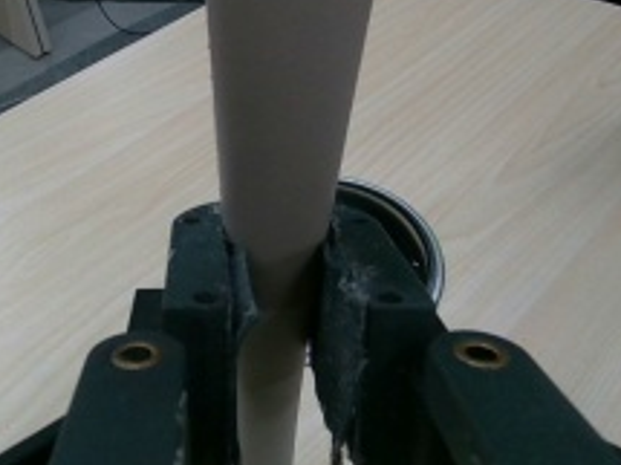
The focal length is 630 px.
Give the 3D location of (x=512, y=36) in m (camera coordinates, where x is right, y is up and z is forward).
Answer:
(0.174, 0.172, 0.570)

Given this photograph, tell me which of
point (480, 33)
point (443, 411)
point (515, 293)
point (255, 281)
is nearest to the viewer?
point (443, 411)

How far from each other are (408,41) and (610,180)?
0.209 metres

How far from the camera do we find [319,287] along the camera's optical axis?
10.0 centimetres

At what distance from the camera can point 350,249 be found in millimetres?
93

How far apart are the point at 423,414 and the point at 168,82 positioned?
48.4 centimetres

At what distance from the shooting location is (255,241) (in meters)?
0.090

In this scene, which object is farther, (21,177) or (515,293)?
(21,177)

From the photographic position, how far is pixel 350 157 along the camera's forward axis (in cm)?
45.7

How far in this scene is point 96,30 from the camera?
178.5cm

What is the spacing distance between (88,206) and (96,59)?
4.656ft

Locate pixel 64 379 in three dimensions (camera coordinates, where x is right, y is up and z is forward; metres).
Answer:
(-0.134, -0.081, 0.330)

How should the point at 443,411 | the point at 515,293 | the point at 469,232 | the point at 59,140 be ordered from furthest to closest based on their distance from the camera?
the point at 59,140 → the point at 469,232 → the point at 515,293 → the point at 443,411

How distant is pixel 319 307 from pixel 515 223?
13.46 inches

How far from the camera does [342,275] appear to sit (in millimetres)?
88

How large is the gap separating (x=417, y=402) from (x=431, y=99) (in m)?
0.448

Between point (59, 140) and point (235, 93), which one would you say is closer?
point (235, 93)

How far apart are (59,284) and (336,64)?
1.133ft

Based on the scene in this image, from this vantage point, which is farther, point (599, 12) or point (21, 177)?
point (599, 12)

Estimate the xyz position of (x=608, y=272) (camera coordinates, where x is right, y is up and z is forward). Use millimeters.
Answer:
(170, -23, 392)

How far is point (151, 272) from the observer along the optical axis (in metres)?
0.382

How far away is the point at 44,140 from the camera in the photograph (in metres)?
0.467

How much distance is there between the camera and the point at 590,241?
409 millimetres
